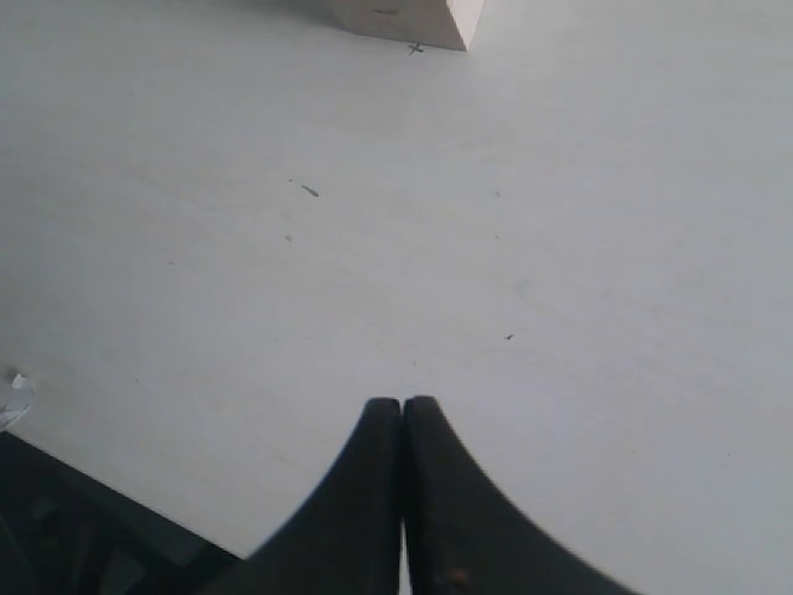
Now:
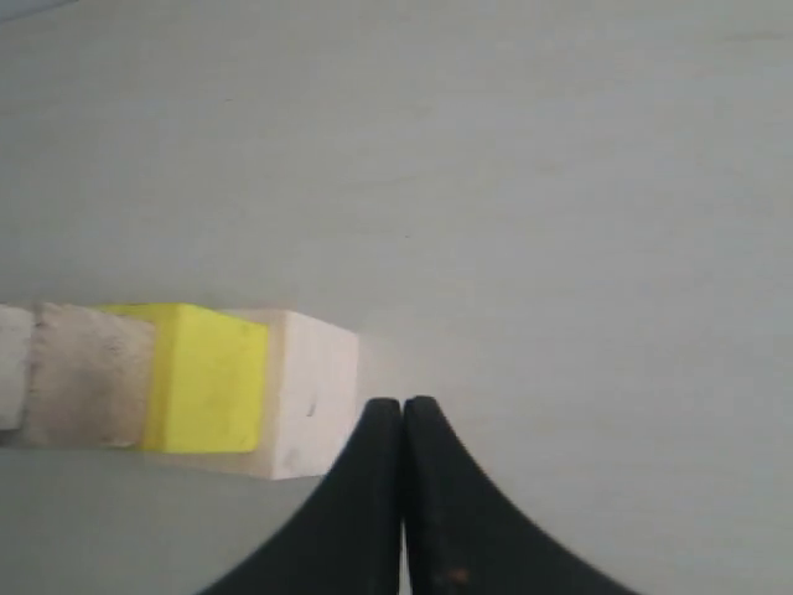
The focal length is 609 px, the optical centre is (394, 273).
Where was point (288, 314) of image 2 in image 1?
out of view
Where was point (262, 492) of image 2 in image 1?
[377, 68]
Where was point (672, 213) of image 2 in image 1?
out of view
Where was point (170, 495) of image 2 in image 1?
[281, 63]
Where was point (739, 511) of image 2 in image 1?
out of view
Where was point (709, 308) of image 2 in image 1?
out of view
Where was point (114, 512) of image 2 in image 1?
[219, 75]
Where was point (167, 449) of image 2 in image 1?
out of view
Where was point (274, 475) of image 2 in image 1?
out of view
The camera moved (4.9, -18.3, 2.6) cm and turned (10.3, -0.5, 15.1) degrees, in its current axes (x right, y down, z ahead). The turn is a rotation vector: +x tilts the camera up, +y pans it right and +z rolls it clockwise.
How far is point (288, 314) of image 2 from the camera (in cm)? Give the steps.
Match in image 1: out of view, so can't triangulate
Estimated depth ≈ 29.8 cm
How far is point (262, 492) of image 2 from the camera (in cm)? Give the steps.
Match in image 1: (377, 68)
Lens distortion: small
Corrected for the turn = (377, 68) rotated by (-10.3, 0.5, -15.1) degrees = (346, 193)
Disparity in y = 193 − 492 = -299 px
Pixels from centre = 193 − 273 = -80 px
Depth = (focal length × move down − pixels from centre × move ahead) / disparity = (609 × (-18.3) − (-80) × 2.6) / (-299) = (-11144.7 − (-208)) / (-299) = -10936.7 / (-299) = 36.6 cm
